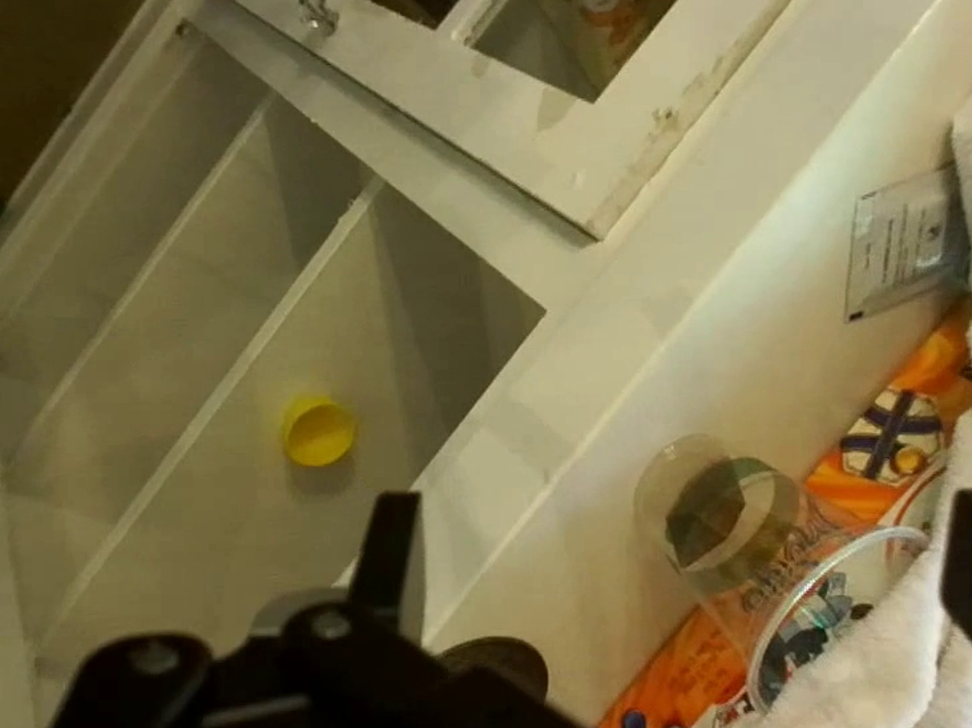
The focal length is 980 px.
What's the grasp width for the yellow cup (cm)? roughly 6.0 centimetres
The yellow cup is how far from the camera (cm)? roughly 79.0 centimetres
